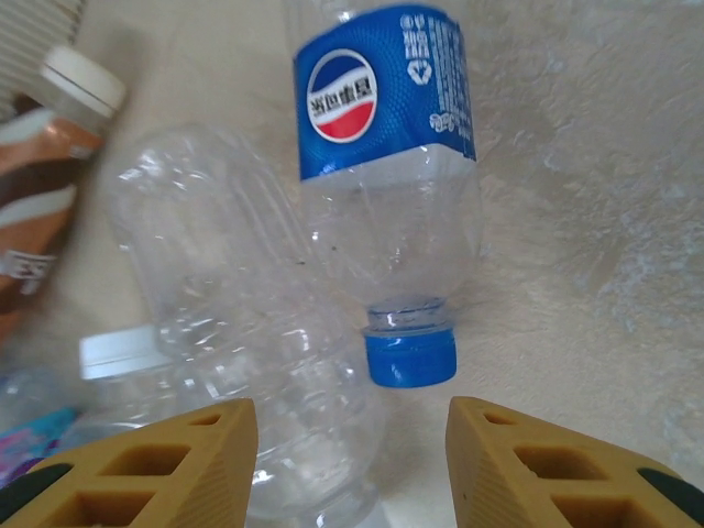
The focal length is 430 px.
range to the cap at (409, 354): 13.5 centimetres
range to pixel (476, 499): 7.3 centimetres
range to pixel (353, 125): 13.1 centimetres
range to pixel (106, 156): 22.0 centimetres
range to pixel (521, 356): 16.3 centimetres
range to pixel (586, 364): 15.6 centimetres
